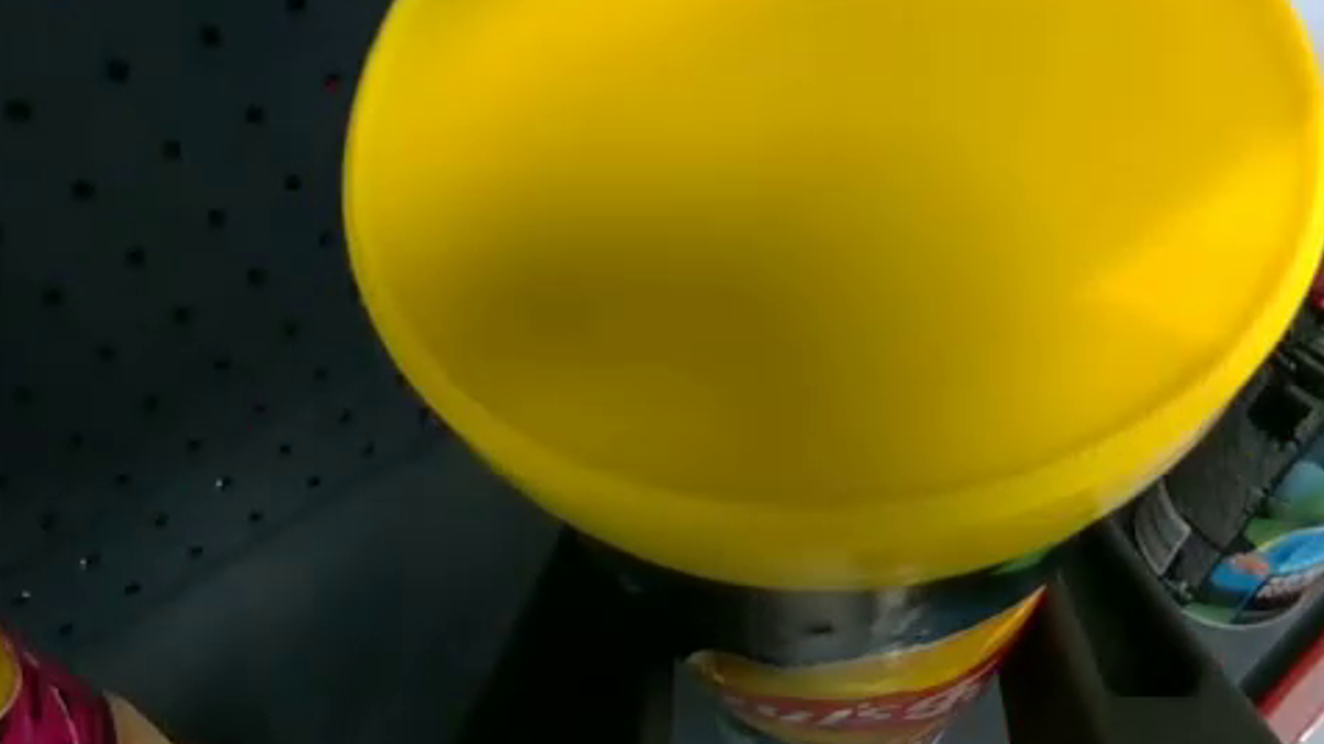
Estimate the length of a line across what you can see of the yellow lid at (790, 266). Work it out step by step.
Physical size ≈ 6.4 cm
Edge pixels: (353, 266), (1317, 266)
Size in the image = 1317 - 353 = 964 px
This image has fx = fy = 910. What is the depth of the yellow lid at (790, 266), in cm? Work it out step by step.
Distance from the camera = focal length · physical size / size in the image = 910 · 6.4 / 964 = 6.0 cm
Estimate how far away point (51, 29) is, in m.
0.24
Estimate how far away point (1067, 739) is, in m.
0.08
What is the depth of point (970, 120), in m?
0.06
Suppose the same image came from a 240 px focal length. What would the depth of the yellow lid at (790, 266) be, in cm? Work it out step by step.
Distance from the camera = focal length · physical size / size in the image = 240 · 6.4 / 964 = 1.6 cm
